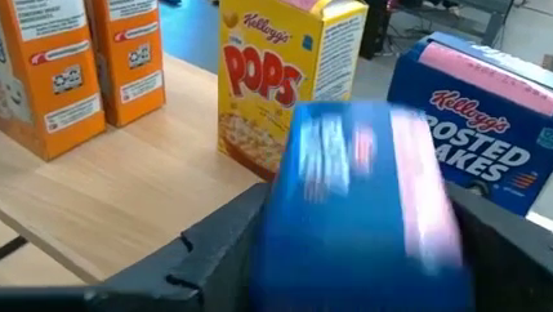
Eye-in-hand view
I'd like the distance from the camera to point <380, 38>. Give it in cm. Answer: 277cm.
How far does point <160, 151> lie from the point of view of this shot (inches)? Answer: 12in.
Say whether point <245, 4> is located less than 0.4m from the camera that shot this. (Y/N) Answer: Y.
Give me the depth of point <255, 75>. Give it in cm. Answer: 24cm.
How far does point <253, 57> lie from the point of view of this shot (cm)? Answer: 23cm.
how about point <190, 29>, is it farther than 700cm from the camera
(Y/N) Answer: N.
